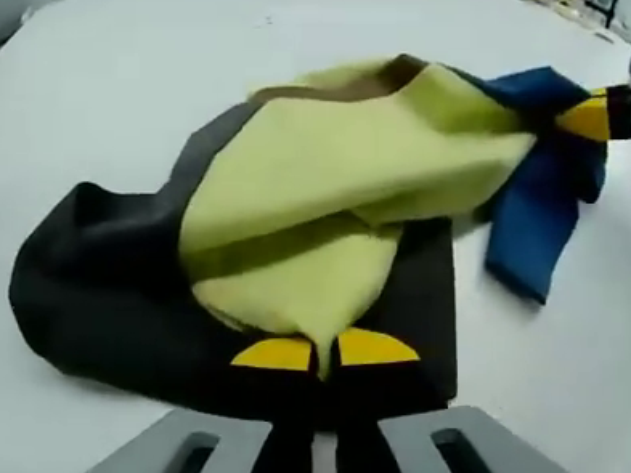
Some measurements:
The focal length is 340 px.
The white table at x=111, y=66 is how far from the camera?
About 28.8 centimeters.
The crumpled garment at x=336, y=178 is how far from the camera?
About 13.3 centimeters.
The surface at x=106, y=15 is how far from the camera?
About 41.3 centimeters.
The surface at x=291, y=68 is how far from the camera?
About 29.2 centimeters.
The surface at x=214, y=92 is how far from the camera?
About 25.9 centimeters.
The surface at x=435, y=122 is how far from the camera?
About 18.3 centimeters.
